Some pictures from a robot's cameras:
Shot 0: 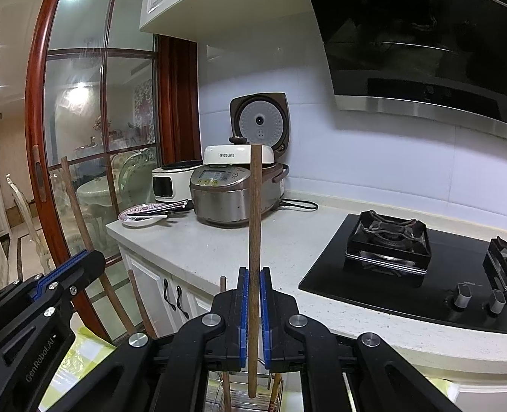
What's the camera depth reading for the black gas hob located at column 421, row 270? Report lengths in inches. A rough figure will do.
16 inches
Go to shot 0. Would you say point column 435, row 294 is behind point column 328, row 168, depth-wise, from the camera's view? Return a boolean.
False
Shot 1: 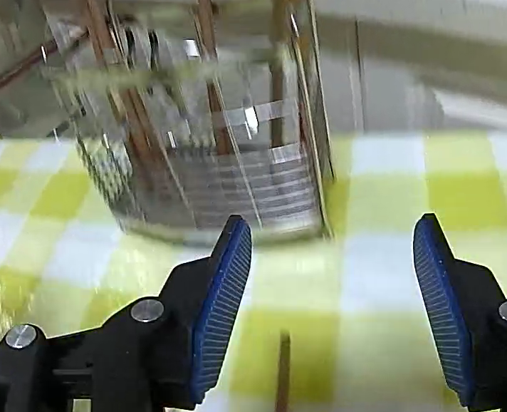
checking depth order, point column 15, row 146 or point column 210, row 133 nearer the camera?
Point column 210, row 133
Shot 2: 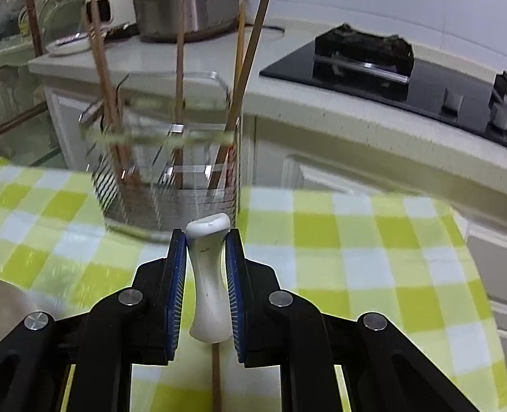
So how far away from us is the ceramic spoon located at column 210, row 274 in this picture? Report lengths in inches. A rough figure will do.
5 inches
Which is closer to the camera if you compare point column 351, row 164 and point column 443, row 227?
Point column 443, row 227
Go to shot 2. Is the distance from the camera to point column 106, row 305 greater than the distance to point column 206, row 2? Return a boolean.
False
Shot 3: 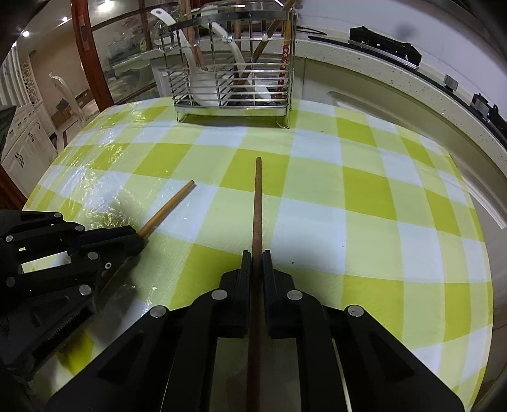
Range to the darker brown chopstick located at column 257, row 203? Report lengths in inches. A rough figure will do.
6 inches
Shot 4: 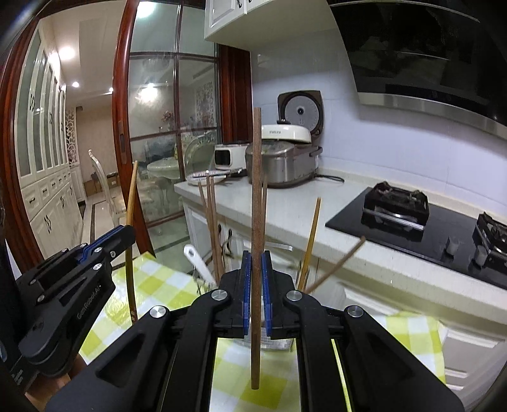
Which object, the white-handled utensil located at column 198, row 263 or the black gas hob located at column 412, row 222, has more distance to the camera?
The black gas hob
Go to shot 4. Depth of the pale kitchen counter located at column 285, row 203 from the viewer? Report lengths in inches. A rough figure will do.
25 inches
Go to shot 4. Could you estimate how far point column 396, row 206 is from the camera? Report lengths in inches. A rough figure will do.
18 inches
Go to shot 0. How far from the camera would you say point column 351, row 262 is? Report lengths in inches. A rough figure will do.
19 inches
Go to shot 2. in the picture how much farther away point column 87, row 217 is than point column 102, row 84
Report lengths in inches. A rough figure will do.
3 inches
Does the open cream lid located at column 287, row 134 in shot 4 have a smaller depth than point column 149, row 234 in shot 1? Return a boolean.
False
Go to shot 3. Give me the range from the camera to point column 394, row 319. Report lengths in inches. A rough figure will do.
4 inches
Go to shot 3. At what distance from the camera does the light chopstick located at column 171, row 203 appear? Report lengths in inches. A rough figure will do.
6 inches
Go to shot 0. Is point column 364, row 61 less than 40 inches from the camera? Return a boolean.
True
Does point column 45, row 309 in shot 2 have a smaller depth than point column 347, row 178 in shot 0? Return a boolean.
True
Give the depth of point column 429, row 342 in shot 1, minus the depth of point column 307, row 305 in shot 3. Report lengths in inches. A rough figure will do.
6 inches
